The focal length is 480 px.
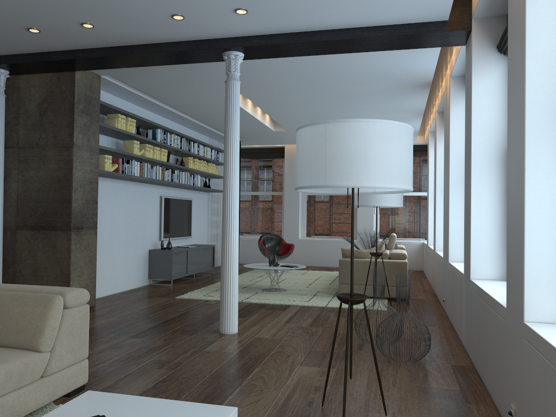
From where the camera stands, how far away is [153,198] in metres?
8.48

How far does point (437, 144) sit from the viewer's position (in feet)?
26.3

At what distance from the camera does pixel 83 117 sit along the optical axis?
5916mm

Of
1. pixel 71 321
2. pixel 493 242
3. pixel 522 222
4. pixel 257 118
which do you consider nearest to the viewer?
pixel 522 222

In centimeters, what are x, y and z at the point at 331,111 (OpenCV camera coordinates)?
(90, -163, 808)

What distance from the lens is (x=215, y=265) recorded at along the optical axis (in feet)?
37.5

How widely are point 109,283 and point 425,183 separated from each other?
7.73 metres

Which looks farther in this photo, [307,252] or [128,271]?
[307,252]

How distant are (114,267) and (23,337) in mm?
4564

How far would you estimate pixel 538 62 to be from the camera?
2.49m

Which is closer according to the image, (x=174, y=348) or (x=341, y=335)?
(x=174, y=348)

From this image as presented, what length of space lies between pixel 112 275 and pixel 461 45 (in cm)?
562

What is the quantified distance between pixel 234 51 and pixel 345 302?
3.13m

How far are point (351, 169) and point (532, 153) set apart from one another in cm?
93

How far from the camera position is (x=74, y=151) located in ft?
18.8

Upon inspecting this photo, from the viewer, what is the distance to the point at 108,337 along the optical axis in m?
4.67

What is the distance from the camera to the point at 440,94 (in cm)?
740

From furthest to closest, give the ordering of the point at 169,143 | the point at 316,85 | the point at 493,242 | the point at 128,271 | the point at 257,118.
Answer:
the point at 257,118
the point at 169,143
the point at 128,271
the point at 316,85
the point at 493,242

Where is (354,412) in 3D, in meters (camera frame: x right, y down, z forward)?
(0.47, 1.26, 2.96)

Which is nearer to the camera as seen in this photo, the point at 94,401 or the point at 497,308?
the point at 94,401

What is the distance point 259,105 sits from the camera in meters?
7.73

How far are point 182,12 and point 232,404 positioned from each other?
3269mm

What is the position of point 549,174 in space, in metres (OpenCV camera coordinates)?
(1.39, -0.18, 2.46)
